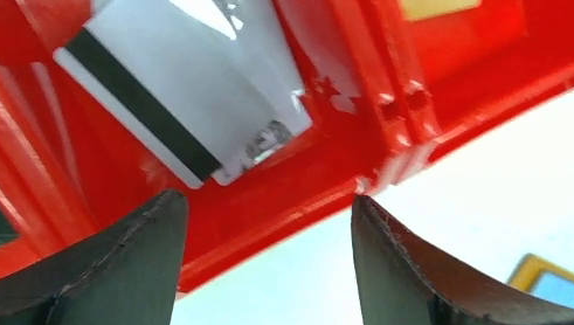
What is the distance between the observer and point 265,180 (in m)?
0.242

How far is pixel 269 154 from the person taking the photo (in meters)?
0.247

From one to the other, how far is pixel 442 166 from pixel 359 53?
139 mm

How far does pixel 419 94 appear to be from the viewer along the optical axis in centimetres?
17.5

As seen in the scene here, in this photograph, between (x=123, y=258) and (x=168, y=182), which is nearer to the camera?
(x=123, y=258)

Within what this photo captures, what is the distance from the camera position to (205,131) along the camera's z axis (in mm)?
234

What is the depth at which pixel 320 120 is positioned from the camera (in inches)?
9.83

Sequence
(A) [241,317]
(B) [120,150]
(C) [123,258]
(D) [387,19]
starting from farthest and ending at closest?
(A) [241,317], (B) [120,150], (D) [387,19], (C) [123,258]

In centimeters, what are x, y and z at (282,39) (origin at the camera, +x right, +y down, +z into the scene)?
(-0.2, -5.7, 23.2)

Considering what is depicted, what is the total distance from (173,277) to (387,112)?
3.57 inches

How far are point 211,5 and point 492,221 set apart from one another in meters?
0.207

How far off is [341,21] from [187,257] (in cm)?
11.7

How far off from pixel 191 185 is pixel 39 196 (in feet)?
0.292

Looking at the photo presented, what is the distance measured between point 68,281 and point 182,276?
0.136m

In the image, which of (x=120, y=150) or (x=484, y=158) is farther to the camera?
(x=484, y=158)

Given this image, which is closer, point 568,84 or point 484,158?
point 568,84

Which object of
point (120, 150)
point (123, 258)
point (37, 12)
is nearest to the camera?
point (123, 258)

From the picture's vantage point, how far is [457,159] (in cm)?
28.5

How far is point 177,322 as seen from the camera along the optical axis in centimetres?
27.4

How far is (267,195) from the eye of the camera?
23.3 cm

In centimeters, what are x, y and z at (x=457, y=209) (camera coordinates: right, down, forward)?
(9.9, 2.7, 29.6)

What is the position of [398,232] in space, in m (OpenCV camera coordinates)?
(0.024, 0.015, 0.110)

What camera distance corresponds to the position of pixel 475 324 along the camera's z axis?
0.183ft
